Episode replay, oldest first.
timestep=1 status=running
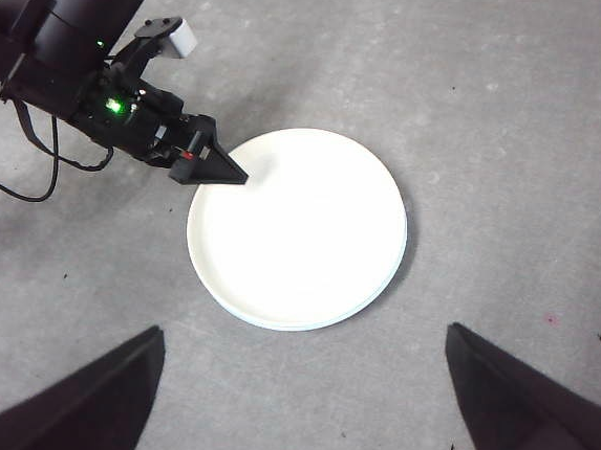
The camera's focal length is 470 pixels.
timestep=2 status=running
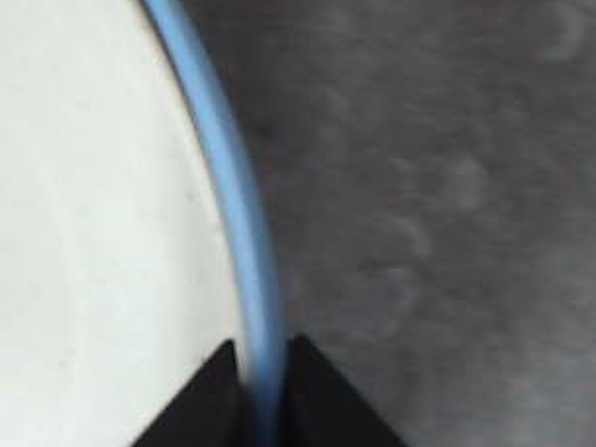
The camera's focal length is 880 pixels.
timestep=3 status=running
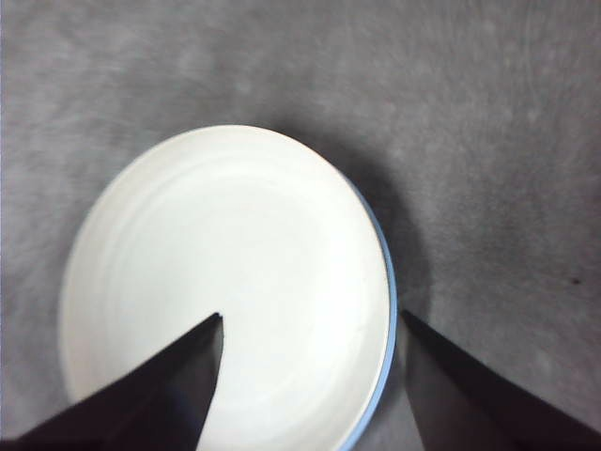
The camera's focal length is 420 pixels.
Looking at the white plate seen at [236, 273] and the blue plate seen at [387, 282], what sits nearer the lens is the blue plate.
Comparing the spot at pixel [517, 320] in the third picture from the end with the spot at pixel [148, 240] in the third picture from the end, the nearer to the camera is the spot at pixel [517, 320] in the third picture from the end.
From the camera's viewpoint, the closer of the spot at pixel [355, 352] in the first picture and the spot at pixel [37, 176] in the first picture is the spot at pixel [355, 352] in the first picture.
